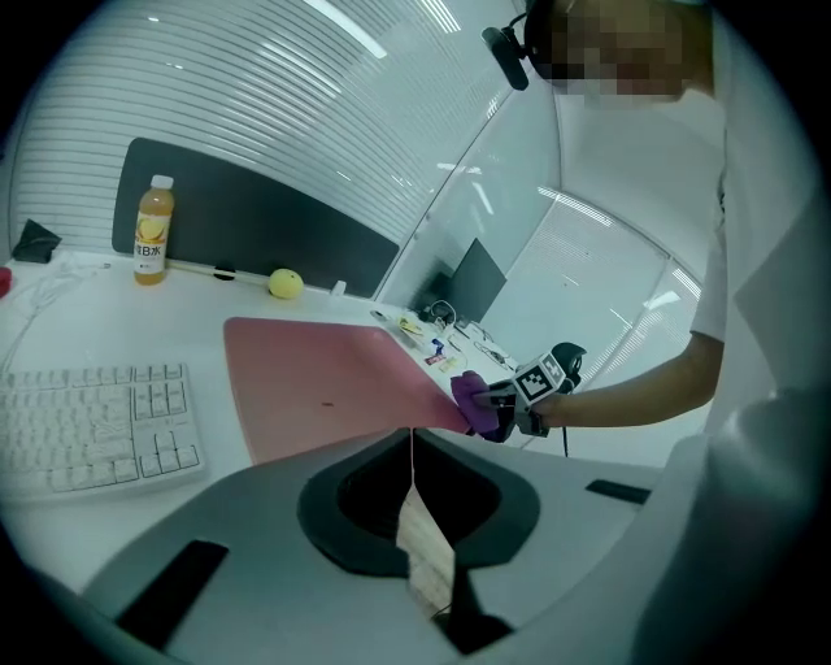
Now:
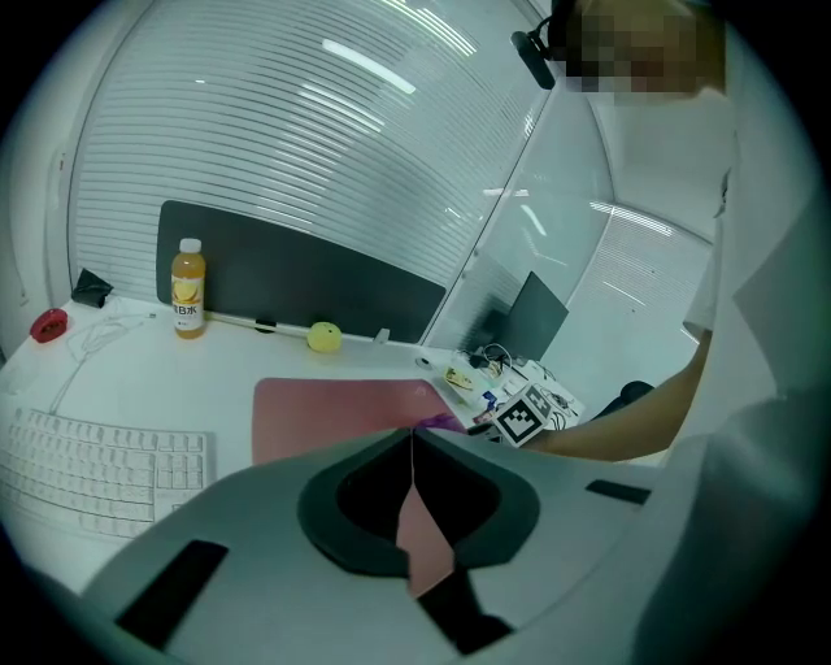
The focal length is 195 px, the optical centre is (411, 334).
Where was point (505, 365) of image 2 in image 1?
[449, 324]
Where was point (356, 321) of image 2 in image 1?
[314, 272]
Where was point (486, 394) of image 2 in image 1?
[434, 340]
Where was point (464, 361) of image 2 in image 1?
[413, 316]
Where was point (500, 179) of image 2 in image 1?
[455, 155]
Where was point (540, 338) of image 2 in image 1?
[481, 302]
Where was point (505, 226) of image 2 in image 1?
[455, 198]
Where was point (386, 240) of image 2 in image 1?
[347, 196]
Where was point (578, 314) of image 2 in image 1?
[516, 284]
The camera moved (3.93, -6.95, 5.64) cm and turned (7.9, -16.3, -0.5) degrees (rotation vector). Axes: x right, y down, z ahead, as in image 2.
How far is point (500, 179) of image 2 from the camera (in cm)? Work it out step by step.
In image 1: (455, 155)
Lens distortion: too large to triangulate
Depth ≈ 54.3 cm
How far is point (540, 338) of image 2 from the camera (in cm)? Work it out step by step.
In image 1: (481, 302)
Lens distortion: too large to triangulate
Depth ≈ 95.7 cm
